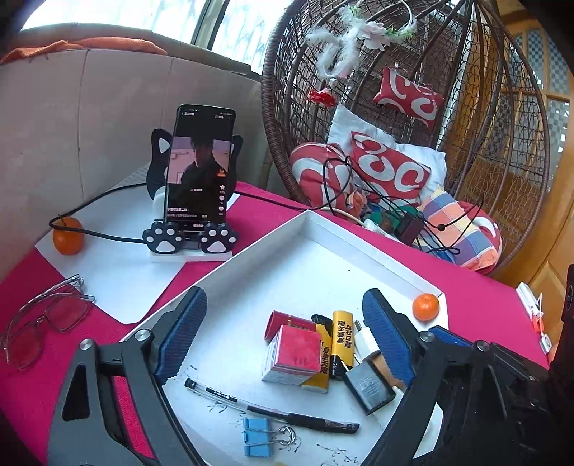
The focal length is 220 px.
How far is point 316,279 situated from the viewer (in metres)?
0.284

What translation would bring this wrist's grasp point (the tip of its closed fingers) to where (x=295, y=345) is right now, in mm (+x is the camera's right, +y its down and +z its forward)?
(9, 46, 17)

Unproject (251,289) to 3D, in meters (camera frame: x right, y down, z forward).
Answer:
(-0.036, 0.061, 0.241)

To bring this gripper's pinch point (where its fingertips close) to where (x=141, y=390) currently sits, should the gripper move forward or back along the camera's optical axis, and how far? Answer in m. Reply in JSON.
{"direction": "back", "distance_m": 0.085}

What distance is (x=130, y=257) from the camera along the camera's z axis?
0.214 meters

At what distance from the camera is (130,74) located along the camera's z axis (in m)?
0.216

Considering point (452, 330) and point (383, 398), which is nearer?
point (383, 398)

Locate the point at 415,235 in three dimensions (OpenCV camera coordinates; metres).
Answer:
(0.314, 0.001, 0.459)

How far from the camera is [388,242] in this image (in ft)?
1.411

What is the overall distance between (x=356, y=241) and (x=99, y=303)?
1.121 feet

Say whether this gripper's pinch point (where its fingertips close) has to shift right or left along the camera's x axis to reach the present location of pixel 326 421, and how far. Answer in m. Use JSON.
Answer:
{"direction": "right", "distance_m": 0.035}

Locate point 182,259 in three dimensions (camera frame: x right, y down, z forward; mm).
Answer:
(-118, 29, 237)

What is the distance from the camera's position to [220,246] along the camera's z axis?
249 mm

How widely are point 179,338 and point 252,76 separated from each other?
891 mm

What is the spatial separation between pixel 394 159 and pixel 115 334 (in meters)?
0.973

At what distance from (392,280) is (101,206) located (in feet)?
1.546

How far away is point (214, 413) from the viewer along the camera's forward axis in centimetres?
12.4

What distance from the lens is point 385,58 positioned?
67.9 centimetres

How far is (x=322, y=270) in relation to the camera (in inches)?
11.80

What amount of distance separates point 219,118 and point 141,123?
200mm

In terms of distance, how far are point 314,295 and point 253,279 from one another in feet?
0.250

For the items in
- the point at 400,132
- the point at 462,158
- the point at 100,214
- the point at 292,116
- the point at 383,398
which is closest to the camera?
the point at 383,398

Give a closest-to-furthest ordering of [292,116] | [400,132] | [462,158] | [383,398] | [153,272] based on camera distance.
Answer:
[383,398]
[153,272]
[292,116]
[462,158]
[400,132]

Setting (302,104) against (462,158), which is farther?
(462,158)

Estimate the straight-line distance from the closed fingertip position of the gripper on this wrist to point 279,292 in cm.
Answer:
12.3

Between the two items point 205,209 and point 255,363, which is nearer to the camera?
point 255,363

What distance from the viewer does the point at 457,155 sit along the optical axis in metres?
0.771
